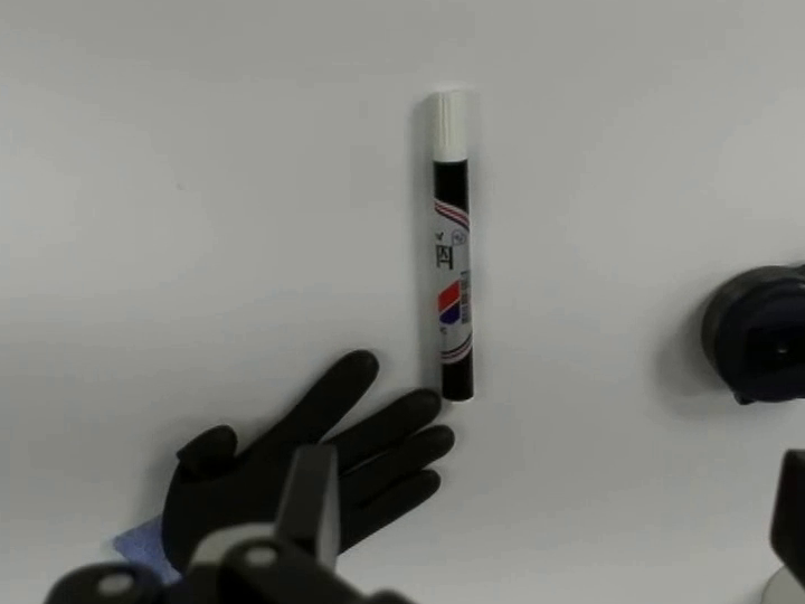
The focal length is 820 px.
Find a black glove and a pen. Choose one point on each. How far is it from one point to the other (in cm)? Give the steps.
Black glove: at (227, 485), depth ~ 41.9 cm
Pen: at (451, 111), depth ~ 34.8 cm
Difference across the image ~ 20.1 cm
Depth difference = 41.9 - 34.8 = 7.1 cm
Total distance = sqrt(difference across the image**2 + depth difference**2) = sqrt(20.1**2 + 7.1**2) = 21.3 cm
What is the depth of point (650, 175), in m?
0.37
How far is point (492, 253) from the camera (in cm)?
38.6
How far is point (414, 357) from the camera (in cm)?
40.9
